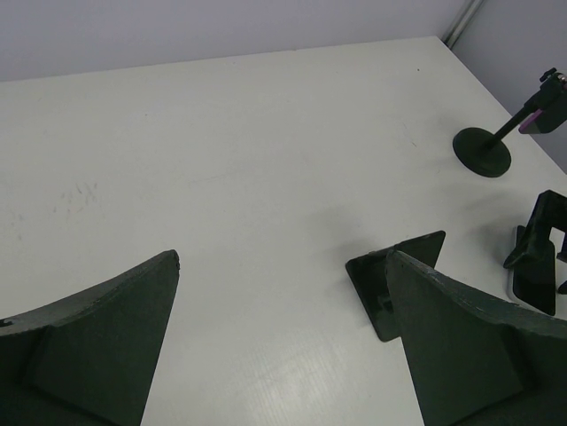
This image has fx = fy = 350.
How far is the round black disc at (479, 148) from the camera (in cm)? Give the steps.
Physical span ≈ 11.0 cm
Endpoints: (461, 130), (503, 173)
Apparent span = √((503 − 461)² + (173 − 130)²) = 60 px
Depth = focal length × physical span / apparent span = 350 × 11.0 / 60 = 64.2 cm
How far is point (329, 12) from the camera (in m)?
0.662
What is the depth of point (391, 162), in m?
0.594
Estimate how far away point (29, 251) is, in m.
0.399
